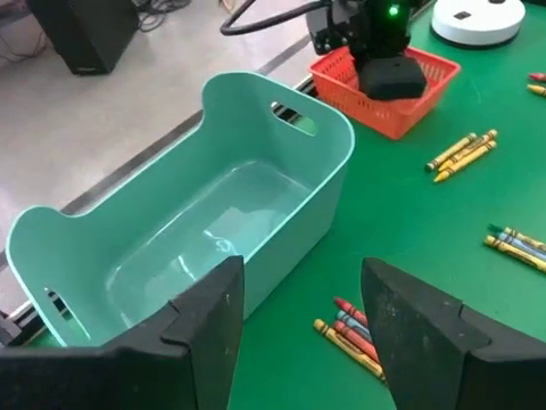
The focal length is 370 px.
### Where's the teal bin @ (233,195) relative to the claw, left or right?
Left.

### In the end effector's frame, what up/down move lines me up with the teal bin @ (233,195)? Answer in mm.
Down 78 millimetres.

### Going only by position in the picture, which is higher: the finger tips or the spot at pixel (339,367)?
The finger tips.

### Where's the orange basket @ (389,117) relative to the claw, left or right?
Right.

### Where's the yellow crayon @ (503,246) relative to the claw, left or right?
Right.

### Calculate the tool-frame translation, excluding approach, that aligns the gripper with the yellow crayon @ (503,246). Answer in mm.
Right 211 millimetres, down 98 millimetres.

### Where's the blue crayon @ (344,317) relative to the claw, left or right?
Right.

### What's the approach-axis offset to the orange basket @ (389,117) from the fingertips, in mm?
344 millimetres.

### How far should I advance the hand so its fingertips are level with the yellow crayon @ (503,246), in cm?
22.0 centimetres.

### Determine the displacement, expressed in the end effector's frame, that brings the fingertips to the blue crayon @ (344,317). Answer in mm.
Right 56 millimetres, down 151 millimetres, forward 183 millimetres.

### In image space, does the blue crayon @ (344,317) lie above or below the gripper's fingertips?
Below.

